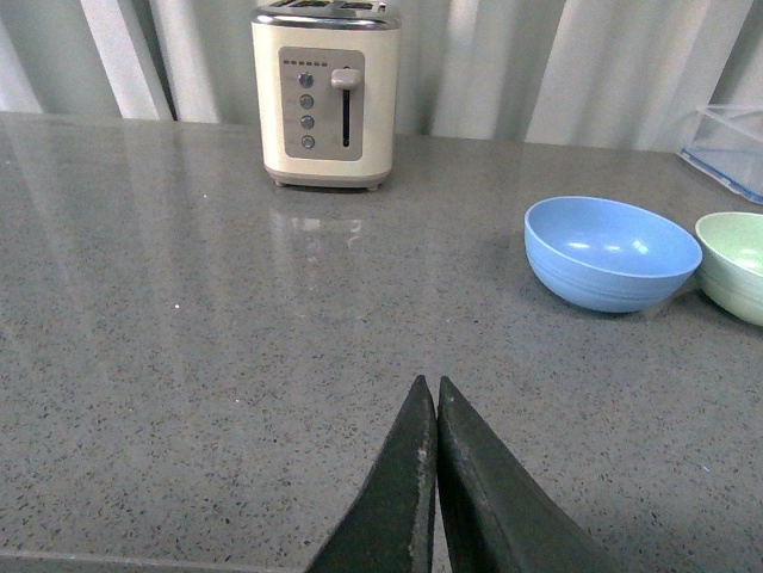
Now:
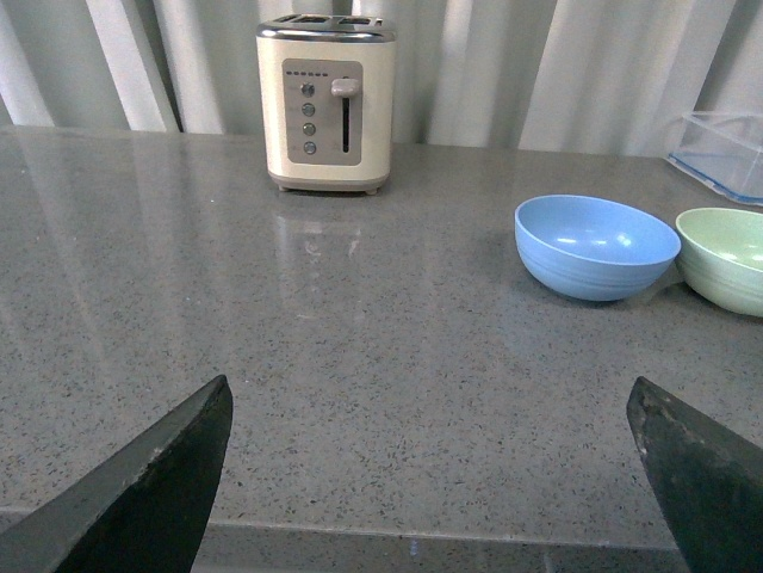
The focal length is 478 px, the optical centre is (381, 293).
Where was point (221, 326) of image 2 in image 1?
[211, 337]
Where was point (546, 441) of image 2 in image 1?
[559, 472]
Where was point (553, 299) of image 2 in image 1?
[564, 308]
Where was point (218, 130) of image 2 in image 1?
[213, 119]
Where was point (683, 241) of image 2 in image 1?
[704, 250]
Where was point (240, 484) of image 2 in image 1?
[227, 521]
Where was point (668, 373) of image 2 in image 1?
[687, 393]
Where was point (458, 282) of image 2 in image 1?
[463, 289]
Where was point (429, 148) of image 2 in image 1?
[433, 140]
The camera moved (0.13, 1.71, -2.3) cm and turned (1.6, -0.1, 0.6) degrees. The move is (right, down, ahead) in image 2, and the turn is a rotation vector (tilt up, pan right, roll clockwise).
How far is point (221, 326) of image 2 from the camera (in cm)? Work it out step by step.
Match in image 1: (211, 337)
Lens distortion: small
Without the rotation = (211, 337) rotated by (-1.6, 0.1, -0.6) degrees = (212, 352)
Parallax in y = 352 - 326 = 26 px
Pixels from centre = 352 - 293 = 59 px
Depth = (focal length * move down - pixels from centre * move ahead) / parallax = (478 * 1.71 - 59 * (-2.3)) / 26 = (817.38 - (-135.7)) / 26 = 953.08 / 26 = 36.7 cm
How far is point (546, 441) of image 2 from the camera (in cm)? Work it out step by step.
Match in image 1: (559, 472)
Lens distortion: small
Without the rotation = (559, 472) rotated by (-1.6, 0.1, -0.6) degrees = (564, 486)
Parallax in y = 486 - 441 = 45 px
Pixels from centre = 486 - 293 = 193 px
Depth = (focal length * move down - pixels from centre * move ahead) / parallax = (478 * 1.71 - 193 * (-2.3)) / 45 = (817.38 - (-443.9)) / 45 = 1261.28 / 45 = 28.0 cm
